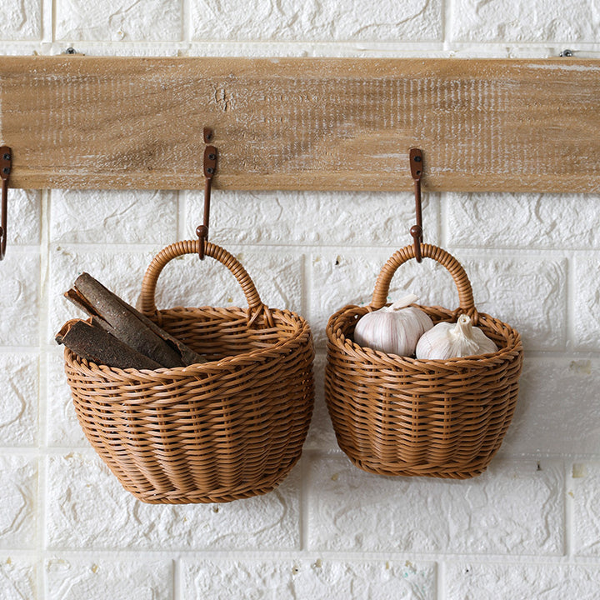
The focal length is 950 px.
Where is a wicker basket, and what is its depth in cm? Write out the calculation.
Location: (202, 401)
Endpoints: (107, 463), (307, 328)
Span in pixels = √((307 - 107)² + (463 - 328)²) = 241 px
True span ≈ 17.4 cm
Distance = focal length · true span / span in pixels = 950 · 17.4 / 241 = 68.6 cm
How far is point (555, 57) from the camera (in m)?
0.779
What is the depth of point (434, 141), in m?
0.769
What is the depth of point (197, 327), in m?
0.766
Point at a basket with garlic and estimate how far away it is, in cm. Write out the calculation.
Location: (420, 379)
Endpoints: (398, 251), (438, 476)
Span in pixels = √((438 - 398)² + (476 - 251)²) = 229 px
True span ≈ 16.9 cm
Distance = focal length · true span / span in pixels = 950 · 16.9 / 229 = 70.1 cm
